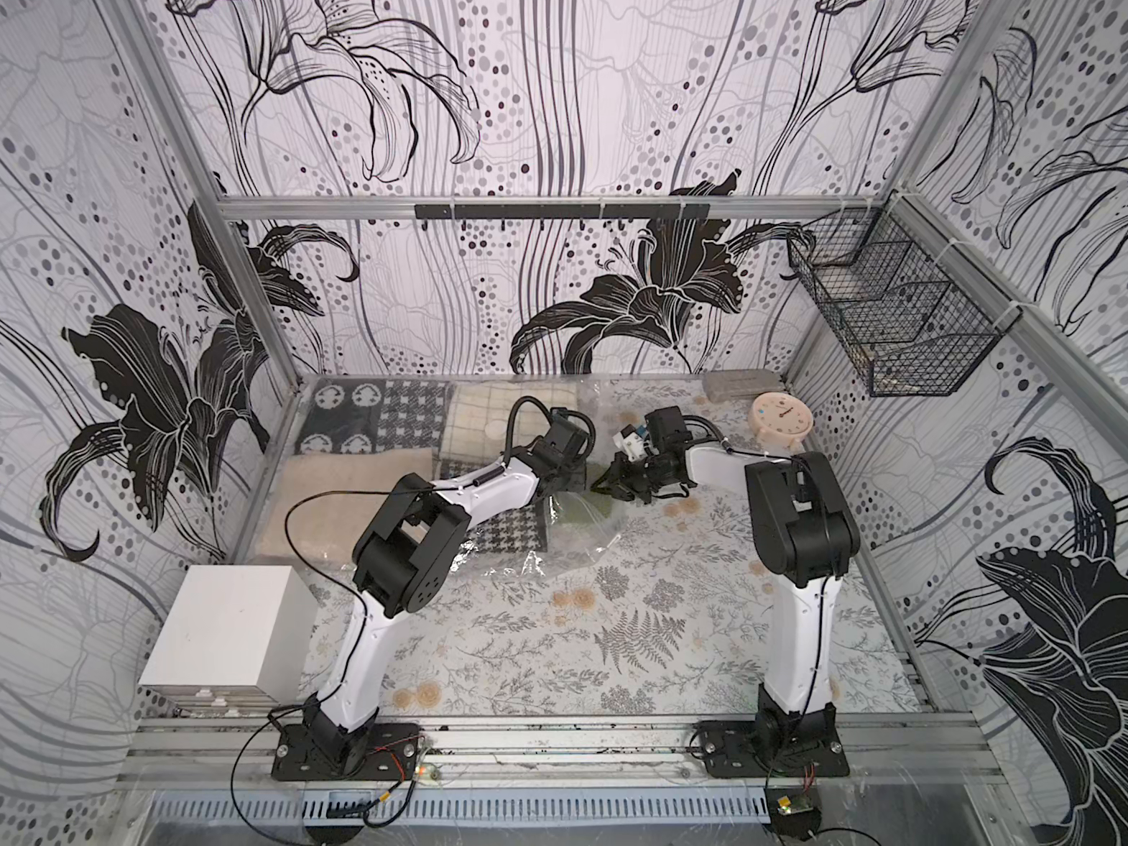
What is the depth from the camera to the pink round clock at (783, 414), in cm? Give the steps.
Edge pixels: (753, 414), (813, 414)
Physical size ≈ 12.8 cm
Size in pixels = 813 − 753 = 60 px
Focal length ≈ 530 px
Distance = focal length × physical size / size in pixels = 530 × 12.8 / 60 = 113.1 cm
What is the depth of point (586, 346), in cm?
122.0
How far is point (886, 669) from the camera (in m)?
0.820
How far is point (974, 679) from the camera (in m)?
0.778
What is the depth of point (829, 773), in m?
0.728
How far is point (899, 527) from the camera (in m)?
0.935
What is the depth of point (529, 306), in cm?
113.7
